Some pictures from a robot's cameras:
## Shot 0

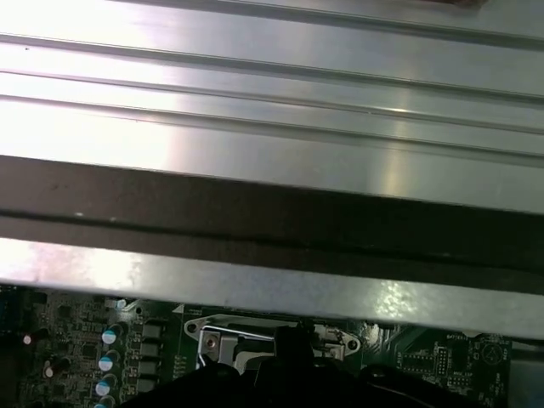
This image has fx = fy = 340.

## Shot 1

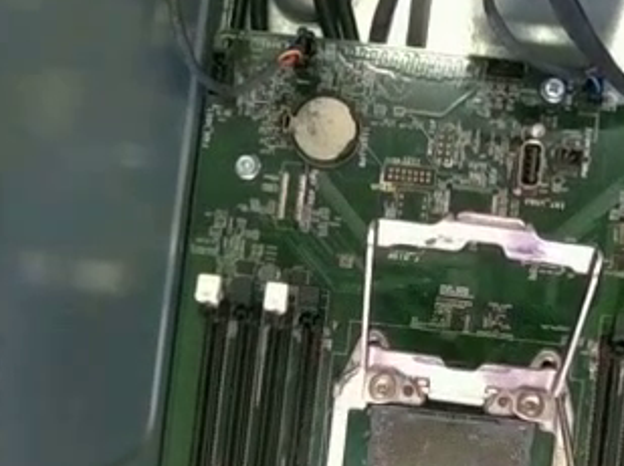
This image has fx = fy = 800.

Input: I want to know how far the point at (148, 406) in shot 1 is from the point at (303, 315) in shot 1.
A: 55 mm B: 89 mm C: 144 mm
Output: A
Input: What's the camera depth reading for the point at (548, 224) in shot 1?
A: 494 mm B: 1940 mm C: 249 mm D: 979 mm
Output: C
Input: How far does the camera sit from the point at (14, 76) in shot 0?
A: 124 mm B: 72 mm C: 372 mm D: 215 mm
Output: D
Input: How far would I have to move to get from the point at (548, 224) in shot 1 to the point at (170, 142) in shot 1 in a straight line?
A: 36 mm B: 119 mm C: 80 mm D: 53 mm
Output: B
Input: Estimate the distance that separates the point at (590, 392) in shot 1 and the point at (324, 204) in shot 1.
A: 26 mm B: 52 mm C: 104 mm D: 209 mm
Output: C
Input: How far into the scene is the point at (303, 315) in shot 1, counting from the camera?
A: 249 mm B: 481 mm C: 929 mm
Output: A
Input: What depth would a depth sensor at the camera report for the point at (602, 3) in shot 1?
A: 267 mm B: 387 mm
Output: A
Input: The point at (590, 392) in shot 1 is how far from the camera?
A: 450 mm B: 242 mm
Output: B
